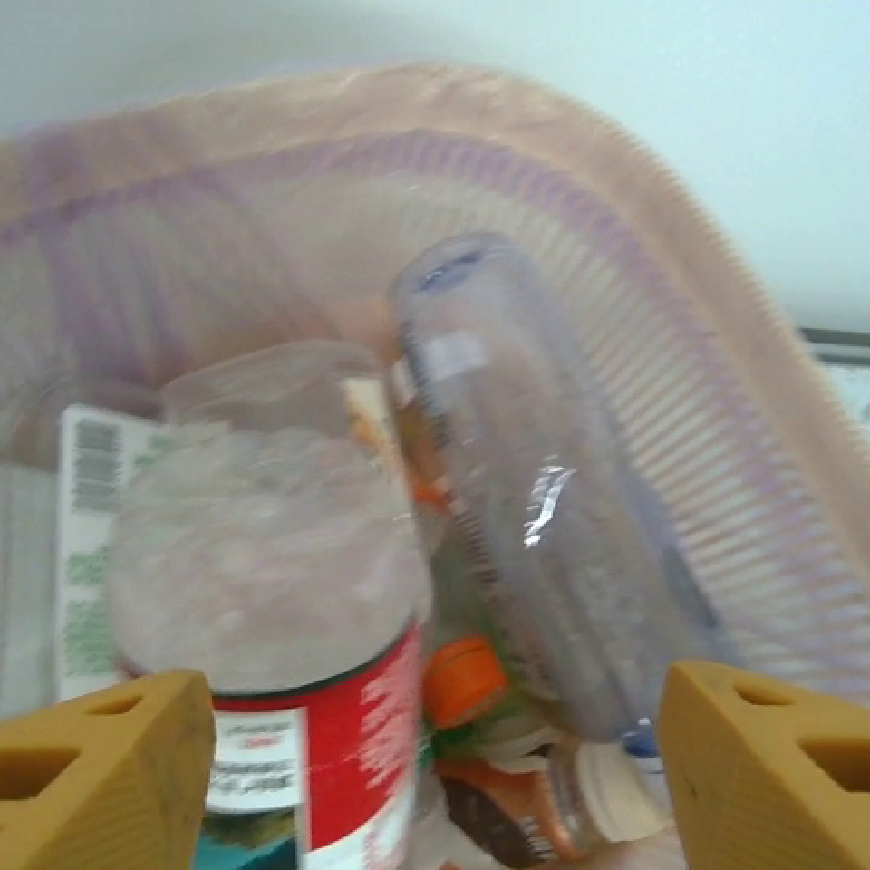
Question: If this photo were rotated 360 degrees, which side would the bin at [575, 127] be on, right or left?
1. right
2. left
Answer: 1

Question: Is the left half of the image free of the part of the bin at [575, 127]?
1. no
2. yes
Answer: 2

